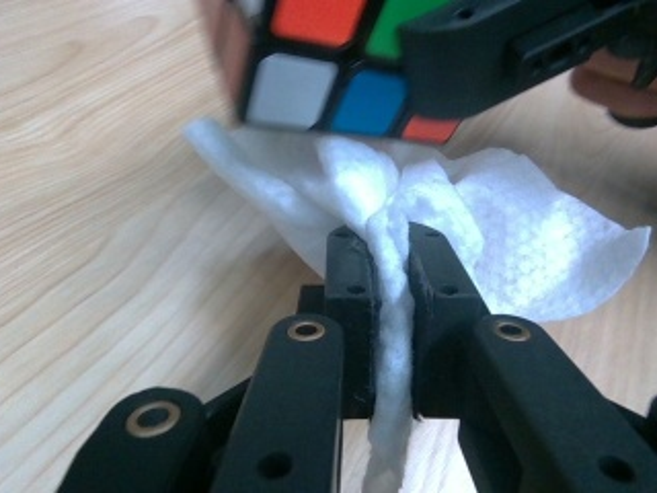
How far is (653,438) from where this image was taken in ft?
0.179

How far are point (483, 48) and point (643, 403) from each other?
0.131m

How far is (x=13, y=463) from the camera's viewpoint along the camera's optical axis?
0.101 metres

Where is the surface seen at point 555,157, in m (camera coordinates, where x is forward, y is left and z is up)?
(0.221, -0.115, 0.045)

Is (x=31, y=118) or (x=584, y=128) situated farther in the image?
(x=584, y=128)

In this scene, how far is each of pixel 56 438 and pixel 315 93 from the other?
9.9 centimetres

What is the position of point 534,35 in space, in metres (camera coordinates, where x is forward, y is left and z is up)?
(0.080, -0.038, 0.039)

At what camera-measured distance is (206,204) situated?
15.9 cm

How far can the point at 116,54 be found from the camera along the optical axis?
0.203m

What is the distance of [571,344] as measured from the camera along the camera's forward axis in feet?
0.499

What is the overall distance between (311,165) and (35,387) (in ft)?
0.290

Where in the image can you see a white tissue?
(524, 231)

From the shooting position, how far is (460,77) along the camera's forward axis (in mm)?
83

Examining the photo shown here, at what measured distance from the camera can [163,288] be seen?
13.5 cm

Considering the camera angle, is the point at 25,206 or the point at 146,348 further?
the point at 25,206

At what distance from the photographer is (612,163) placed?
23.0 centimetres

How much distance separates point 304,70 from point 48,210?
109mm

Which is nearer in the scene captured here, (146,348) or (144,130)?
(146,348)
